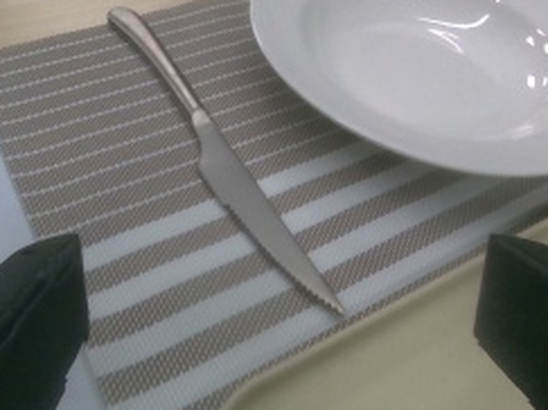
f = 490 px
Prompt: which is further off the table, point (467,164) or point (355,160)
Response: Point (467,164) is higher.

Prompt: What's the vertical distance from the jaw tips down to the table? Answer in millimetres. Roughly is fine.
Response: I'd estimate 83 mm.

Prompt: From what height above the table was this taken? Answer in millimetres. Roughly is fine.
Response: It's 179 mm up.

